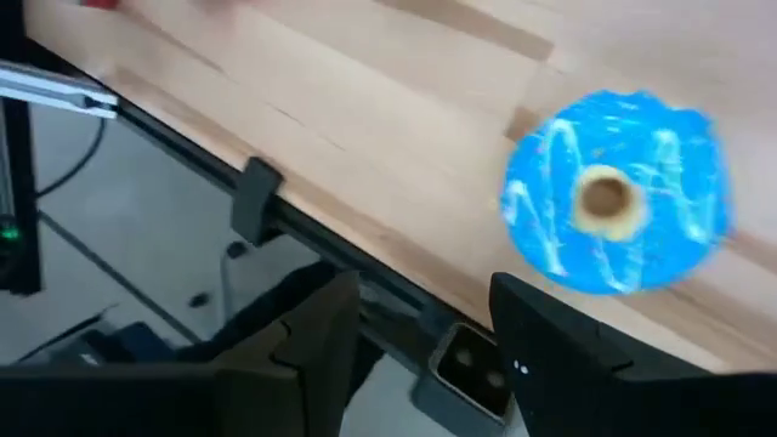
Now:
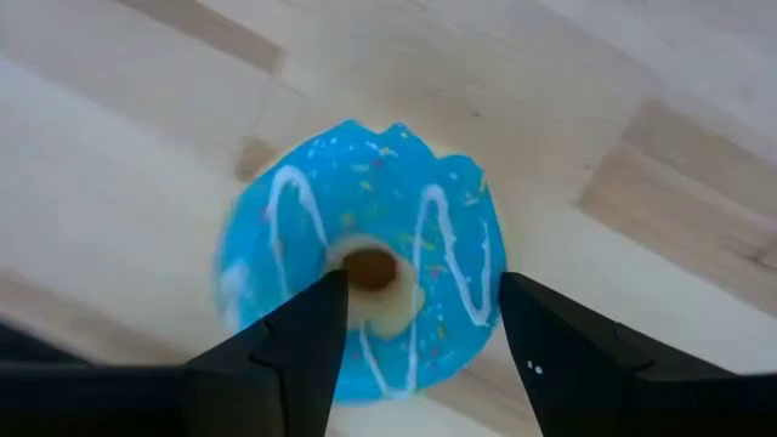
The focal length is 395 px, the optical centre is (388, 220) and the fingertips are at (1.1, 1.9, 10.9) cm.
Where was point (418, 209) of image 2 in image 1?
[653, 147]
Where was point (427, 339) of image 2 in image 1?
[652, 246]
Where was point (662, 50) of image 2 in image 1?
out of view
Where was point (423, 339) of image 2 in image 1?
[648, 245]
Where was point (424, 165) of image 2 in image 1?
[662, 116]
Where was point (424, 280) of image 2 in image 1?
[652, 201]
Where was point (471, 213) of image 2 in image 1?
[699, 150]
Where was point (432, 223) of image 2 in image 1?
[665, 158]
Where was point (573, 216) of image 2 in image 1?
out of view
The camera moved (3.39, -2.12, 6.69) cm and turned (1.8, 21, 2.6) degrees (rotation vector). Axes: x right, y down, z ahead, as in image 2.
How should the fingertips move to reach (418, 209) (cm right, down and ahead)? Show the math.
In image 1: (653, 147)
Lens distortion: too large to triangulate
Depth ≈ 10.4 cm
Right of the camera = (x − centre x) × depth / focal length = (418 − 388) × 10.4 / 395 = 0.8 cm
Down from the camera = (y − centre y) × depth / focal length = (209 − 220) × 10.4 / 395 = -0.3 cm
Offset = (right, down, depth) − fingertips = (0.8, -0.3, 10.4) − (1.1, 1.9, 10.9) = (-0.3, -2.2, -0.5) cm
Between the fingers? no
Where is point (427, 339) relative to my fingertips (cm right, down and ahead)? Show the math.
In image 1: (652, 246)
Lens distortion: small
With the camera's turn undone = (652, 246) rotated by (-1.8, -21, -2.6) degrees = (479, 247)
Shift in y = 247 − 339 = -92 px
Pixels from centre = 247 − 220 = 27 px
Depth = (focal length × move down − pixels from centre × move ahead) / shift = (395 × (-2.12) − 27 × 6.69) / (-92) = (-837.4 − 180.63) / (-92) = -1018.03 / (-92) = 11.1 cm
Right of the camera = (x − centre x) × depth / focal length = (427 − 388) × 11.1 / 395 = 1.1 cm
Down from the camera = (y − centre y) × depth / focal length = (339 − 220) × 11.1 / 395 = 3.3 cm
Offset = (right, down, depth) − fingertips = (1.1, 3.3, 11.1) − (1.1, 1.9, 10.9) = (0.0, 1.4, 0.2) cm
Between the fingers? maybe
